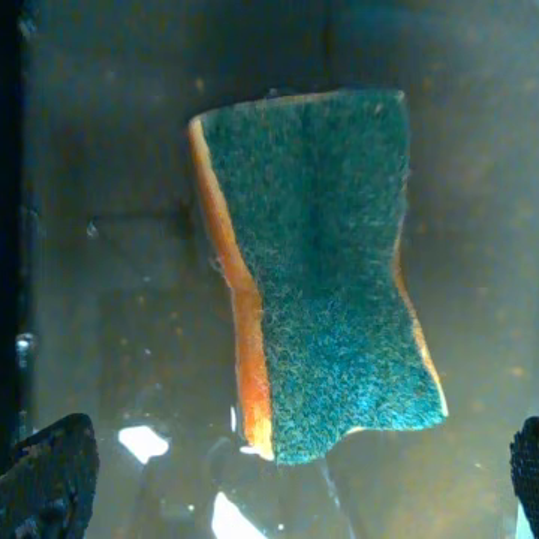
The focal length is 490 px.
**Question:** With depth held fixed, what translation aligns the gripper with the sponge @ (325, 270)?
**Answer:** 0.6 cm to the right; 1.9 cm up.

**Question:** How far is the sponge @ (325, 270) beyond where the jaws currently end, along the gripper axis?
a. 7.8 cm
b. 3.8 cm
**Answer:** b

